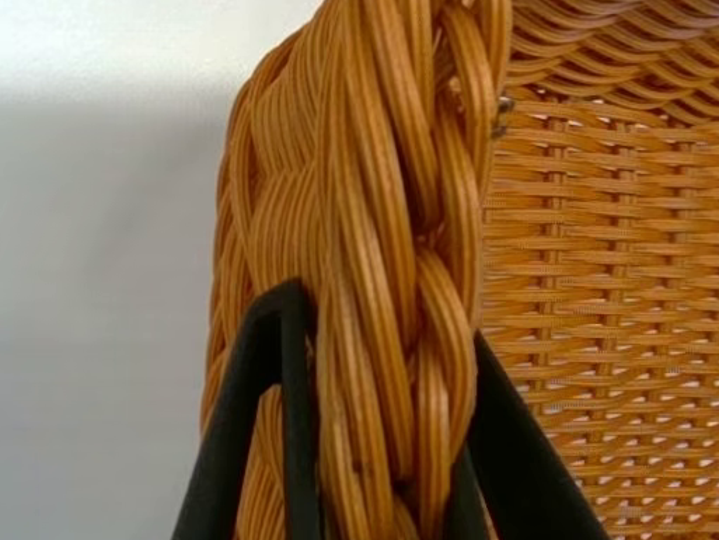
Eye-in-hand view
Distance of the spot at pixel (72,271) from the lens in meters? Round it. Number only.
0.26

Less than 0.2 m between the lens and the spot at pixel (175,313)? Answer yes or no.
no

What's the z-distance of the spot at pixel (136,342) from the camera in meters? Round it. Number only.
0.27

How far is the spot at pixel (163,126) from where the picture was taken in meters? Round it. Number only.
0.28

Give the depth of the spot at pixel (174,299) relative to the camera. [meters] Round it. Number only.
0.28

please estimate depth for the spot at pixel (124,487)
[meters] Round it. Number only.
0.27

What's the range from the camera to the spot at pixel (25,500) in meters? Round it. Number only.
0.26

